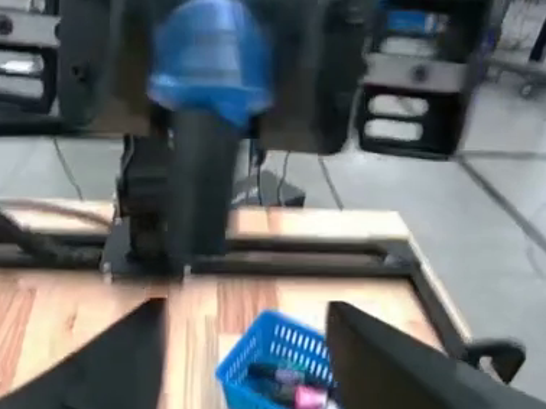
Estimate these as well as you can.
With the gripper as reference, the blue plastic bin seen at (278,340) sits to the right.
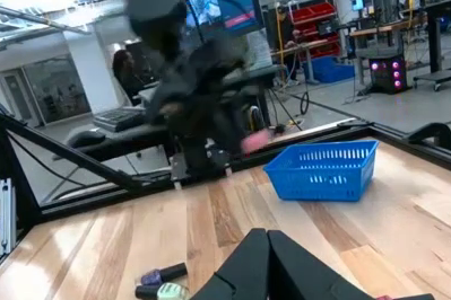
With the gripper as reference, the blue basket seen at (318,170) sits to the right.
